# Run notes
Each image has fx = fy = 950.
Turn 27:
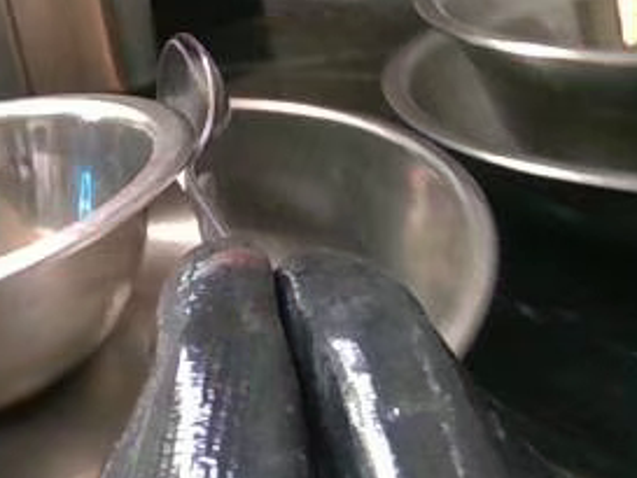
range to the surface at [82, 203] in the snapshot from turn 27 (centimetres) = 20.6
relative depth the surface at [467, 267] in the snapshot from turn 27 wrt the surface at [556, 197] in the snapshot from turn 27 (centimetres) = -3.8
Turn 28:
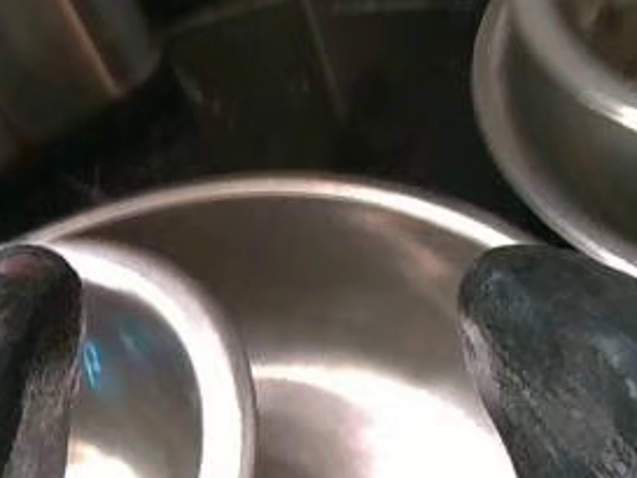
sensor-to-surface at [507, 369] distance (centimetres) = 9.2
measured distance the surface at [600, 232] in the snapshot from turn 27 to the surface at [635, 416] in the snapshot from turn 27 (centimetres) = 4.6
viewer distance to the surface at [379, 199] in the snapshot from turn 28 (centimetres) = 17.5
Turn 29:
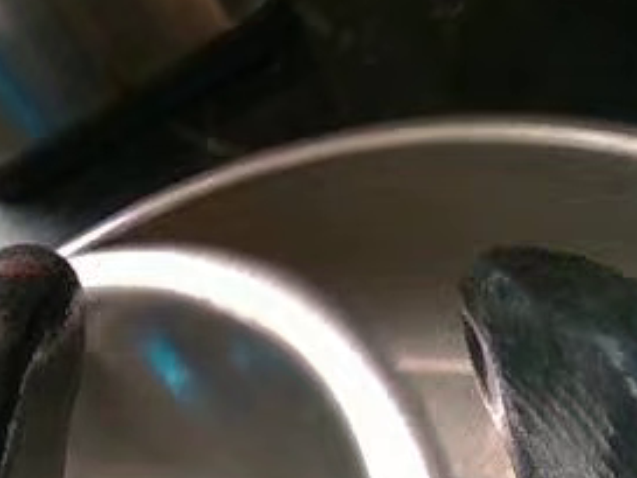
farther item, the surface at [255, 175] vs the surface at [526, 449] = surface at [255, 175]
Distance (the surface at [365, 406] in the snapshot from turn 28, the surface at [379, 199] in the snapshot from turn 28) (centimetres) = 3.9
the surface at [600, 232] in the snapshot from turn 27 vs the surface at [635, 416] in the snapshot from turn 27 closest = surface at [635, 416] in the snapshot from turn 27
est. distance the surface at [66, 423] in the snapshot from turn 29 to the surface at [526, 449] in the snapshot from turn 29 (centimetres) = 4.4
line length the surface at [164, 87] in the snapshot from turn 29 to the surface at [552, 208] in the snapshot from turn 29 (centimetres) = 13.9
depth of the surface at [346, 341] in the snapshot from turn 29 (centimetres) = 11.3
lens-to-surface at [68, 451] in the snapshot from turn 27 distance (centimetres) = 17.4
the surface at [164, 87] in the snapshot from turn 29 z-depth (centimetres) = 25.4
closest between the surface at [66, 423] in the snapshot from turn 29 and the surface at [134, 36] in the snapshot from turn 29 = surface at [66, 423] in the snapshot from turn 29
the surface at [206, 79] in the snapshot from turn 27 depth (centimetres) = 19.5
